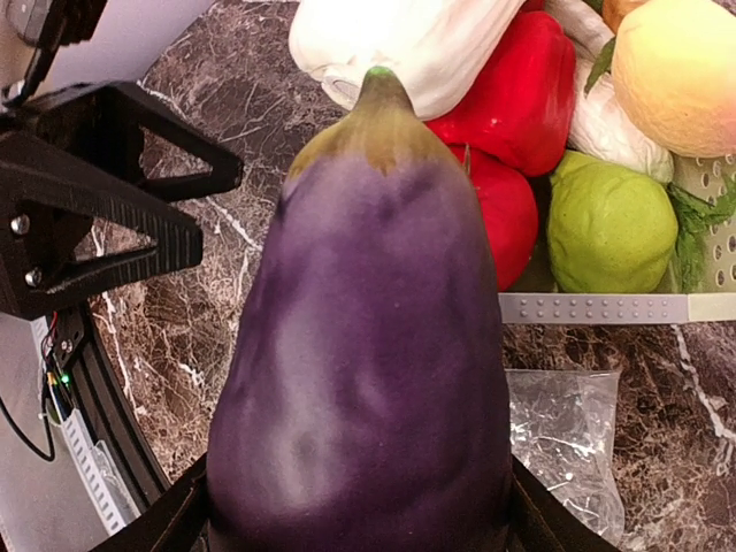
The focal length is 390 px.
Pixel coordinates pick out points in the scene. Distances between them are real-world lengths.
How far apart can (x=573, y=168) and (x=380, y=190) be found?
6.17 inches

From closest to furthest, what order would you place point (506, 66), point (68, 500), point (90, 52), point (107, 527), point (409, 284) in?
point (409, 284) < point (506, 66) < point (107, 527) < point (68, 500) < point (90, 52)

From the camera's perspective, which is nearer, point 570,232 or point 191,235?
point 191,235

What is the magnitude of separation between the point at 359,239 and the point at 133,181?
15.7cm

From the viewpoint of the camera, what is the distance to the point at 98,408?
1.037ft

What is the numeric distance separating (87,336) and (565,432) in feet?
1.382

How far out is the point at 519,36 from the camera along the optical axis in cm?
14.7

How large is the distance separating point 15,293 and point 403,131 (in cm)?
14.4

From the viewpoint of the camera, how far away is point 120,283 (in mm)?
124

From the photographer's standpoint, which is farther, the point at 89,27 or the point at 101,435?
the point at 101,435

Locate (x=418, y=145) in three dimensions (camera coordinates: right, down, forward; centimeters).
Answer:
(1.1, -2.4, 6.8)

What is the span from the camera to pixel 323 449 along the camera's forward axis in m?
0.057

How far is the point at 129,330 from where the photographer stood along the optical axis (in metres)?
0.319

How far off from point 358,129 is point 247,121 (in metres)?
0.291

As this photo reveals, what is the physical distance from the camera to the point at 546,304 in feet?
0.436

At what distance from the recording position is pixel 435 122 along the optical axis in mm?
175

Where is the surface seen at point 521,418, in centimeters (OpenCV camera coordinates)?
(9.3, 8.0, 20.0)

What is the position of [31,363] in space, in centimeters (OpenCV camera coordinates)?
(-41.9, 11.2, 37.9)

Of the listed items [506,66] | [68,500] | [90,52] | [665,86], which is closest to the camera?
[665,86]

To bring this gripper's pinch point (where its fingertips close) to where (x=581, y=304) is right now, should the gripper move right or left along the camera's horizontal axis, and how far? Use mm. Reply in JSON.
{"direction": "right", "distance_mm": 82}

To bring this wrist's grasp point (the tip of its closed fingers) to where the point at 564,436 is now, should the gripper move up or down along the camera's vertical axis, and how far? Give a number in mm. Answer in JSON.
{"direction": "down", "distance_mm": 38}

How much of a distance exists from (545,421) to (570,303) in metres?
0.100

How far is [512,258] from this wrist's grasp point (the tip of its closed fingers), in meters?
0.114

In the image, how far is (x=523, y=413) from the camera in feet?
0.655

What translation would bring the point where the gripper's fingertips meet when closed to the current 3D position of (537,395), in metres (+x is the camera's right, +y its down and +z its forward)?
(0.101, 0.014, 0.106)

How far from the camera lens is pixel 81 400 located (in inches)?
12.97
